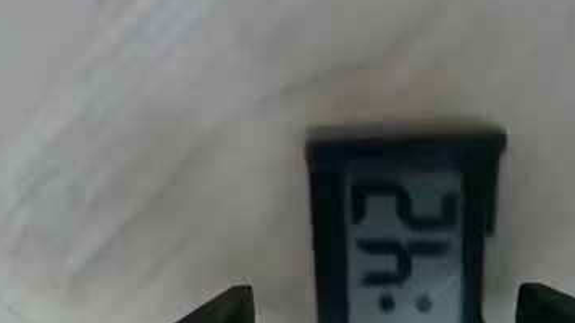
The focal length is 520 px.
Work out how far the grey display at (406, 278) is from the camera's viewpoint. [cm] Answer in JSON. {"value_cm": 9.7}
Measure the grey display at (406, 278) to the spot at pixel (574, 178), straight line. [cm] Answer in JSON. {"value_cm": 4.1}
Please compute the straight-line distance between the spot at pixel (524, 18) and the spot at pixel (115, 289). [cm] Answer in JSON. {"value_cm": 10.1}
Please determine how far apart the spot at pixel (230, 88) and the spot at pixel (506, 50) are. [cm] Answer in JSON. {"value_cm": 5.3}
